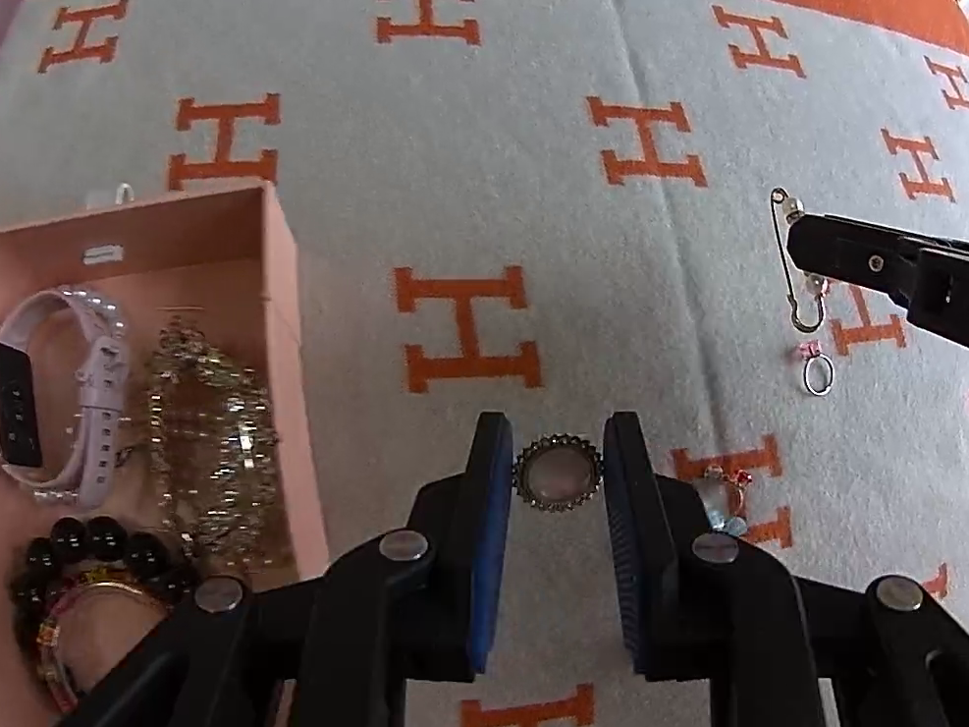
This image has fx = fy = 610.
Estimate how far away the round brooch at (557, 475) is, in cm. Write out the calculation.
Actual size ≈ 1.7 cm
Opposite edges: (557, 434), (557, 512)
Size in pixels = 512 - 434 = 78 px
Distance from the camera = focal length × actual size / size in pixels = 610 × 1.7 / 78 = 13.3 cm
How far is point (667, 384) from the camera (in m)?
0.213
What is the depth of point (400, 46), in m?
0.240
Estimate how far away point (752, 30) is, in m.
0.293
